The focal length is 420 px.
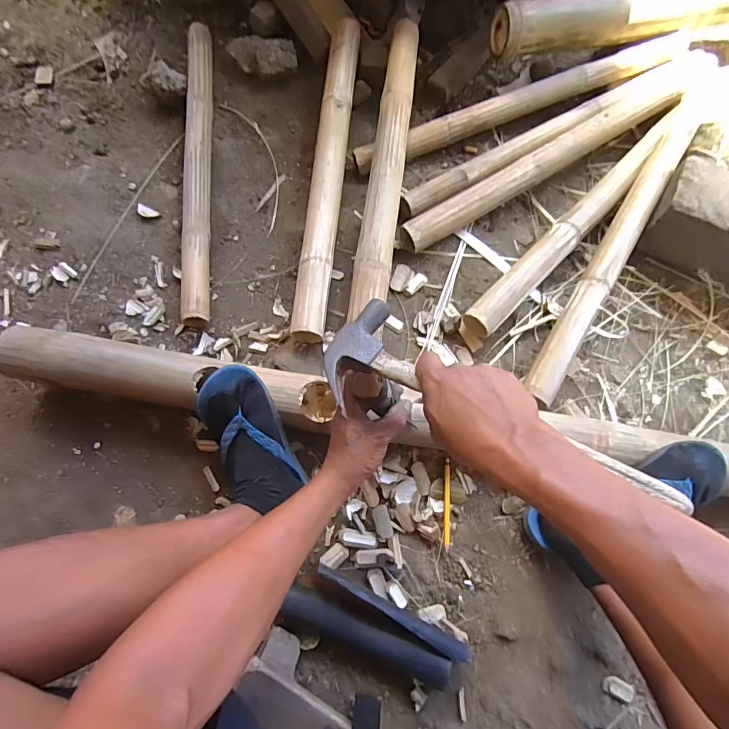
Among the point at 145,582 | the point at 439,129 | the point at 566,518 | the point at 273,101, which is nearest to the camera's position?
the point at 566,518

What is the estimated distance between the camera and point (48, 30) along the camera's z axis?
0.951 metres

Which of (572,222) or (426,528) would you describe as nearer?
(426,528)

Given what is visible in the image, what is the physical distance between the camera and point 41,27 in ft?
3.130

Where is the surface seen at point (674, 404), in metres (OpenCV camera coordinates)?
(0.502, 0.064, 0.692)

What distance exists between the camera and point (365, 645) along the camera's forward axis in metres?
0.557

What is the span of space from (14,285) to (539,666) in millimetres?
1031

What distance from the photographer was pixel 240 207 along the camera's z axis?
2.588 feet

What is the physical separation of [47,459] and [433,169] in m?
0.827

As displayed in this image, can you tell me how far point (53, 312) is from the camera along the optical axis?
71.4 cm

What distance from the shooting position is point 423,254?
74.2 centimetres

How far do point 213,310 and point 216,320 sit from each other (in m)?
0.018

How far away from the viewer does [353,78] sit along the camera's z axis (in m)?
0.806

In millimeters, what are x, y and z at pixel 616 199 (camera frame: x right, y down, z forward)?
(430, -282, 730)

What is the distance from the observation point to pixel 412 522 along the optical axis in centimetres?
60.2

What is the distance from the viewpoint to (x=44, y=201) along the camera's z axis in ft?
2.598

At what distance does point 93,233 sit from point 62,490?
17.47 inches

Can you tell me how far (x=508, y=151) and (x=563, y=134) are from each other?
96 millimetres

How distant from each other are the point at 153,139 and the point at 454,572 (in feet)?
3.200

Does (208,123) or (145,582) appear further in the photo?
(208,123)

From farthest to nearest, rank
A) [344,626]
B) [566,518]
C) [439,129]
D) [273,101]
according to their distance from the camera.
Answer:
1. [273,101]
2. [439,129]
3. [344,626]
4. [566,518]

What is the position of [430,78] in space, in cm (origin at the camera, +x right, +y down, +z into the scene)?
(13.0, -56.9, 84.3)

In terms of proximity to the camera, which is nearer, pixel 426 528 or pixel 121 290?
pixel 426 528
